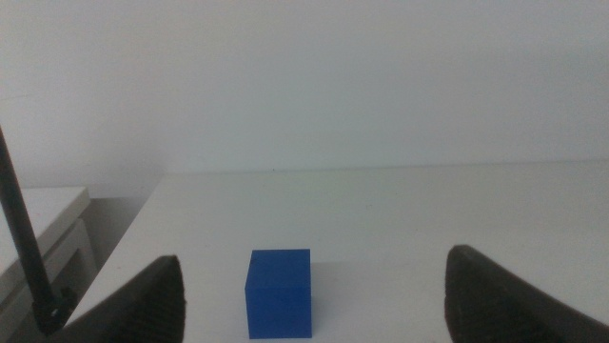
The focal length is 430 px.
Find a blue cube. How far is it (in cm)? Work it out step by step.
Pixel: (281, 292)
Endpoints: (245, 294), (310, 293)
Span in pixels = √((310 - 245)² + (294 - 293)²) = 65 px
Physical span ≈ 4.8 cm
Distance from the camera = focal length × physical span / span in pixels = 430 × 4.8 / 65 = 31.8 cm
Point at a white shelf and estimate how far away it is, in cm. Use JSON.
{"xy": [43, 229], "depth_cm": 53.1}
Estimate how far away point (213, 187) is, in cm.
61.5
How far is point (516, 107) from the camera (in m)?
0.620
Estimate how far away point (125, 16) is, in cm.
55.5
